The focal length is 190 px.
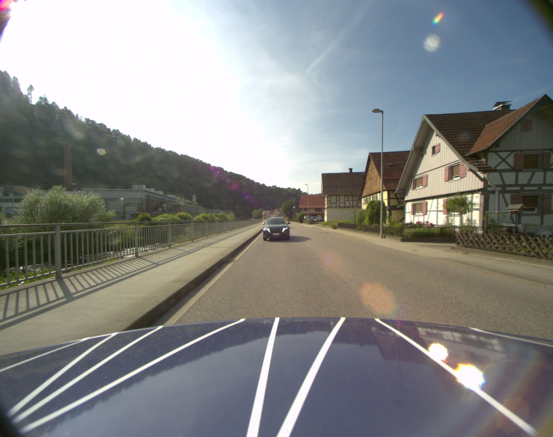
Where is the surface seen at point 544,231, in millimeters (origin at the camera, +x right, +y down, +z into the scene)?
(13684, 537, 9968)

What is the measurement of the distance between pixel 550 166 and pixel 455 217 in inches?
199

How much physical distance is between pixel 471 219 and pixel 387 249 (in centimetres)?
819

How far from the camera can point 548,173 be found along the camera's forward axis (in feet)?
37.0

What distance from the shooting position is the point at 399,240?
10.7m

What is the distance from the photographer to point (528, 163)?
1148cm

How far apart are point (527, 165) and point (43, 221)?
53.0 metres

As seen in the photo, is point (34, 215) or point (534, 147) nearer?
point (534, 147)

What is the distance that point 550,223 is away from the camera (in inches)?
447

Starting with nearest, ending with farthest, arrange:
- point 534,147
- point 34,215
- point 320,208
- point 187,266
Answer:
point 187,266 < point 534,147 < point 34,215 < point 320,208

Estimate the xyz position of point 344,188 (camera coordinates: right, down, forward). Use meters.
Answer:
(12.85, -6.09, 37.28)

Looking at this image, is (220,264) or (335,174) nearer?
(220,264)

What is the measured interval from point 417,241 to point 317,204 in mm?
61970

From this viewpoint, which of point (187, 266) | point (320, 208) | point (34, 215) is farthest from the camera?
point (320, 208)

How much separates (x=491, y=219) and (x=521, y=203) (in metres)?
2.11

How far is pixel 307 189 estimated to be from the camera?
39.3 m

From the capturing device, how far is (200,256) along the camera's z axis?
7.75 metres

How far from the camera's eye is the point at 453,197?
1404cm

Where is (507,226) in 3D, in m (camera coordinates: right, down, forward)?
(12.83, 0.33, 10.86)

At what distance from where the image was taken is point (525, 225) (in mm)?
11509

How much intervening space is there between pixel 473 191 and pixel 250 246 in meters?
14.2

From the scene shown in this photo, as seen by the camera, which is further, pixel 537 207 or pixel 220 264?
pixel 537 207

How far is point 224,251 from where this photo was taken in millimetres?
8831
